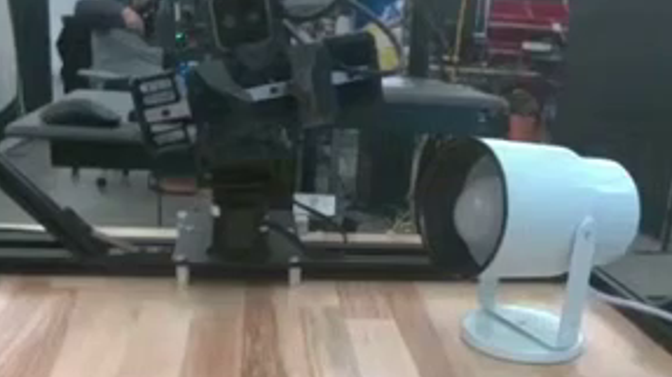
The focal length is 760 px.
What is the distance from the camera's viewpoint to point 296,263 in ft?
2.452

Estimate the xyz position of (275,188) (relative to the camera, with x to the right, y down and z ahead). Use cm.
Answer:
(-5.7, 0.2, 74.1)

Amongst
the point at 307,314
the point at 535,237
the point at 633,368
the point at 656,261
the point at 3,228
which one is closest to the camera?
the point at 535,237

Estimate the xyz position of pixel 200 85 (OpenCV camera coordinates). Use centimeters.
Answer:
(-10.2, -7.6, 60.1)

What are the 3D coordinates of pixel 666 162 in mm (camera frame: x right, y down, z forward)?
(1687, -131, 3834)

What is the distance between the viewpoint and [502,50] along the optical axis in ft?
14.601

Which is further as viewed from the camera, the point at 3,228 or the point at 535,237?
the point at 3,228

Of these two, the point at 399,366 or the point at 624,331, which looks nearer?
the point at 399,366

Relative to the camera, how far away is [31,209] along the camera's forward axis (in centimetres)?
72.4

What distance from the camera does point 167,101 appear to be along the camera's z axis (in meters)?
0.596

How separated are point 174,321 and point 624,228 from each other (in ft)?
1.230

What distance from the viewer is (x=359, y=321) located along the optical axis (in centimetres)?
66.1

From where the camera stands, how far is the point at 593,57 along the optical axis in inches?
166.05

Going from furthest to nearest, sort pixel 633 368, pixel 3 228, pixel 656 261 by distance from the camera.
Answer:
pixel 656 261 → pixel 3 228 → pixel 633 368

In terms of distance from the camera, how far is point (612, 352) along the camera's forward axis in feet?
2.035

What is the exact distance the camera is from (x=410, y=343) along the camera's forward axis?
62.0 cm

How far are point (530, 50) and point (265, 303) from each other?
3.998 metres

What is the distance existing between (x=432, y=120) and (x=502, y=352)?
0.700 metres

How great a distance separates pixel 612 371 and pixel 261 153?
35.0cm

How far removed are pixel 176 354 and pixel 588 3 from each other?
162.30 inches

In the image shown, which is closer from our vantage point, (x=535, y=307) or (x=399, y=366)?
(x=399, y=366)

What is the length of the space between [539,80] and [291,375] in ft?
13.534

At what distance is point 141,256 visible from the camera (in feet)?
2.441
